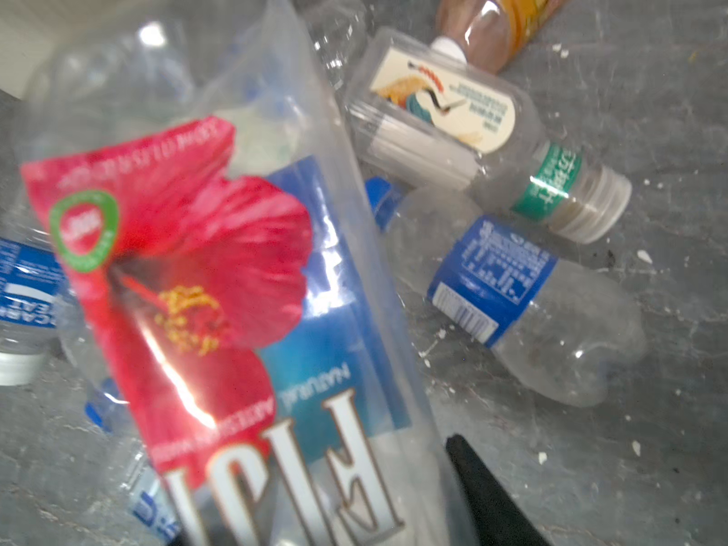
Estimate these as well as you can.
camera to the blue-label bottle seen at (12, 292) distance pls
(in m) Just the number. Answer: 0.186
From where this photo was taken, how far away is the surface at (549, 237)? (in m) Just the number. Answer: 0.203
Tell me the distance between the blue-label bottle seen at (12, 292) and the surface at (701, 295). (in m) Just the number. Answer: 0.419
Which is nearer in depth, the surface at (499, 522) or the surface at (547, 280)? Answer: surface at (499, 522)
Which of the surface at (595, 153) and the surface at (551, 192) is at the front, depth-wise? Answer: surface at (551, 192)
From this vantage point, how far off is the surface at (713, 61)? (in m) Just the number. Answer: 0.209
